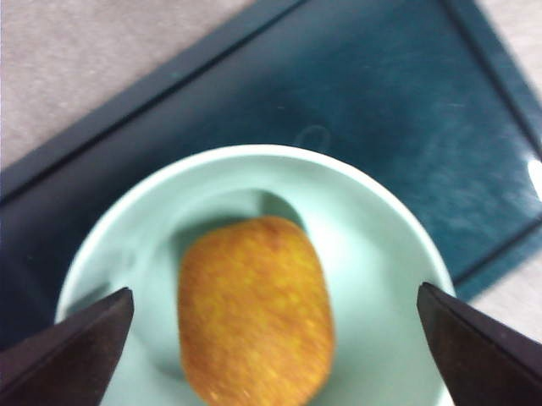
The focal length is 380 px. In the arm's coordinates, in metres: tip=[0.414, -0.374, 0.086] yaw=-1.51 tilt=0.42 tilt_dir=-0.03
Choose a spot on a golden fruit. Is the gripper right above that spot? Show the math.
Golden fruit: at (255, 309)
Spot straight below the gripper: (280, 294)
Gap right in the picture ≈ -0.008 m
Gap up in the picture ≈ -0.005 m
Picture right, in the arm's axes = (cos(yaw), sin(yaw)) = (cos(-1.51), sin(-1.51)) = (0.061, -0.998)
Picture up, in the arm's axes = (-sin(yaw), cos(yaw)) = (0.998, 0.061)
Move = gap right × picture right + gap up × picture up = -0.008 × (0.061, -0.998) + (-0.005) × (0.998, 0.061) = (-0.005, 0.008) m
Goal = tip + move = (0.414, -0.374) + (-0.005, 0.008) = (0.409, -0.366) m
Length of the move = √((-0.005)² + 0.008²) = 0.009 m
Lined up (within 0.02 m)? 0.009 < 0.02, so yes
